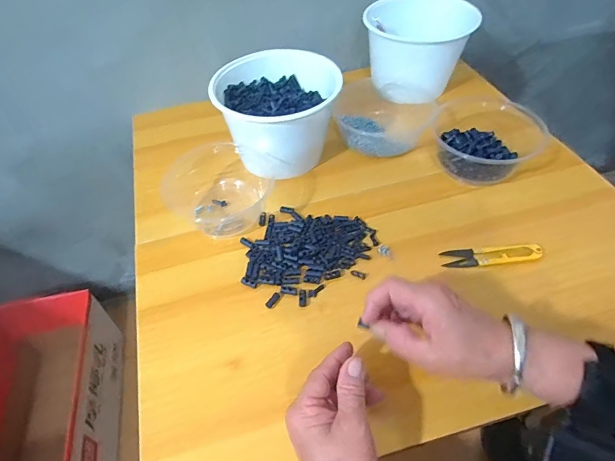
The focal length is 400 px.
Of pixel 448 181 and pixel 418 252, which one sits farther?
pixel 448 181

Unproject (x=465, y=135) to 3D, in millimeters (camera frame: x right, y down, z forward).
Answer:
(201, -121, 528)

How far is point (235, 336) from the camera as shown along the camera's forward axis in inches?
15.54

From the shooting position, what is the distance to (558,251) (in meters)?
0.446

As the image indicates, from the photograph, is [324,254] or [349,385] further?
[324,254]

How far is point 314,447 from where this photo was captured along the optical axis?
10.90 inches

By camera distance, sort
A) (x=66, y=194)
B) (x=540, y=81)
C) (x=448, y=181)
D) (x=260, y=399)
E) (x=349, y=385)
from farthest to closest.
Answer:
1. (x=540, y=81)
2. (x=66, y=194)
3. (x=448, y=181)
4. (x=260, y=399)
5. (x=349, y=385)

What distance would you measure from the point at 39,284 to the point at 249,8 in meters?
0.718

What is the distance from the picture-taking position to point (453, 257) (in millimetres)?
450

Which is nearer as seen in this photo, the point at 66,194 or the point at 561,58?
the point at 66,194

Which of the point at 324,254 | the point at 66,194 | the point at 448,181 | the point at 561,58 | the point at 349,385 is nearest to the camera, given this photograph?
the point at 349,385

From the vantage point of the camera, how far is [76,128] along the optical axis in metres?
0.620

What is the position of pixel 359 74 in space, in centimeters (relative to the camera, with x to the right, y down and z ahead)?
(8.8, -27.1, 70.0)

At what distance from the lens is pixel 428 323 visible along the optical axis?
1.000 ft

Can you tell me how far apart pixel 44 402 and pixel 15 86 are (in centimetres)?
60.1

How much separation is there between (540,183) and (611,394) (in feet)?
0.957

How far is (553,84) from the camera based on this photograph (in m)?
0.972

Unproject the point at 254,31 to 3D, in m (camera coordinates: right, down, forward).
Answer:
(-0.085, -0.314, 0.624)

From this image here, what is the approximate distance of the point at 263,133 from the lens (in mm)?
479

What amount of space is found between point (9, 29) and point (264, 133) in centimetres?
40.7

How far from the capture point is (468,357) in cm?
29.5

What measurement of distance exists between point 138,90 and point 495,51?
627 millimetres

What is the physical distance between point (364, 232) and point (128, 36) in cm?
46.7
